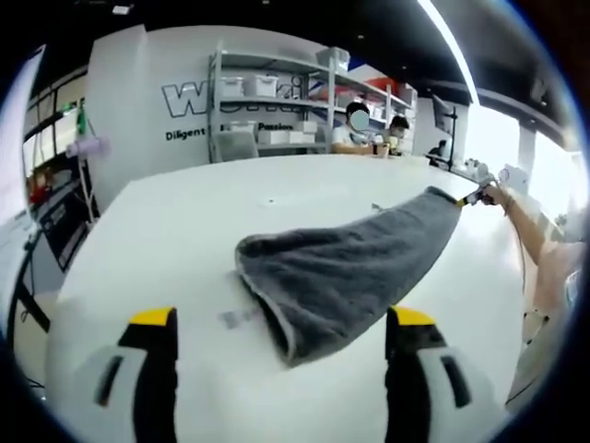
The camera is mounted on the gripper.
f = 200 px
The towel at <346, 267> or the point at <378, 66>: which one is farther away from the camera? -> the point at <378, 66>
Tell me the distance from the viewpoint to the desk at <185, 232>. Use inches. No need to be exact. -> 13 inches
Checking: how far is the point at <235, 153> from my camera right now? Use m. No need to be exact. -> 1.44 meters
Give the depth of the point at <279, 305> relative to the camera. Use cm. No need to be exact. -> 17 centimeters
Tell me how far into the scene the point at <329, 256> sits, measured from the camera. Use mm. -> 252 millimeters
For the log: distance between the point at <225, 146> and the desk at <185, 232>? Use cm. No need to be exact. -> 130 centimeters
